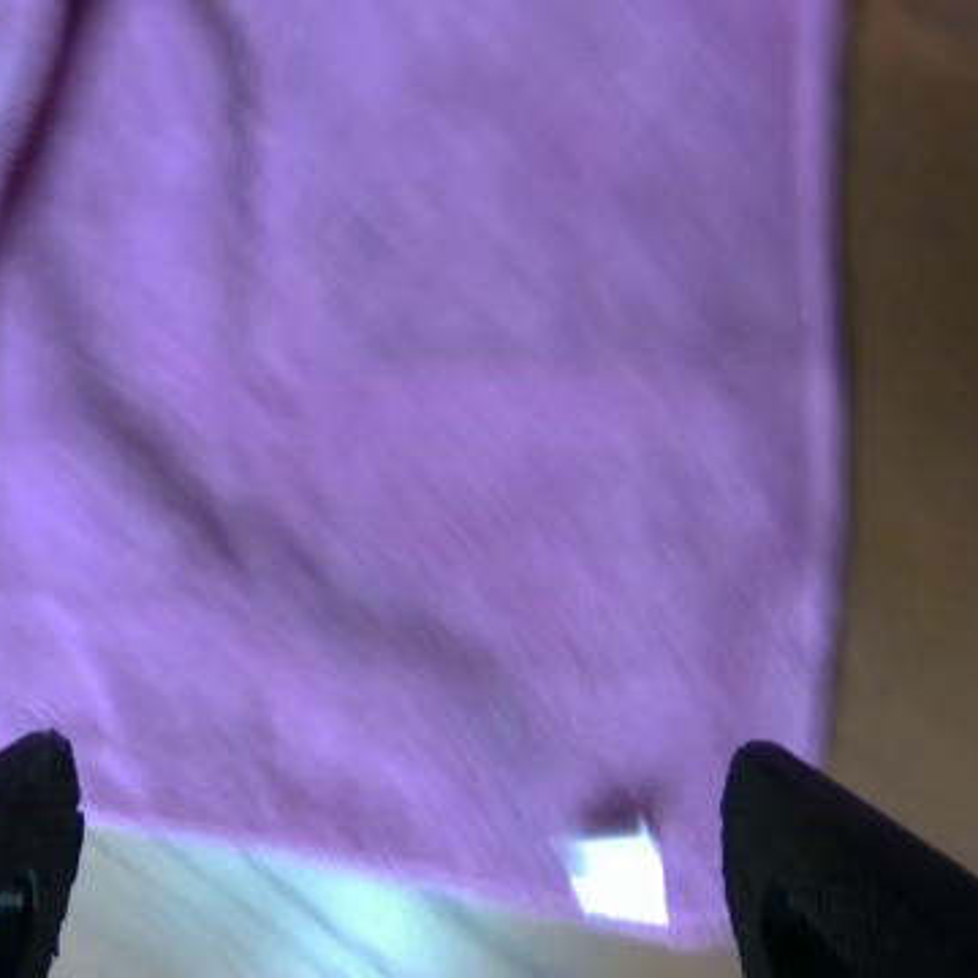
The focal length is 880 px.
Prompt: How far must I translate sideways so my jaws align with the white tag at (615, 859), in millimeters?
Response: Right 54 mm

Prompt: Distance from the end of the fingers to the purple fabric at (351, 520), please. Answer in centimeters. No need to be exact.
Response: About 15 cm

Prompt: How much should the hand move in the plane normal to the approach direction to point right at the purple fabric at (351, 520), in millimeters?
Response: Left 12 mm, down 36 mm

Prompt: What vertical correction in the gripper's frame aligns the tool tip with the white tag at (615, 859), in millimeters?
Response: Down 103 mm

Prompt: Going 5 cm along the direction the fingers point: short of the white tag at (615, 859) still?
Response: Yes

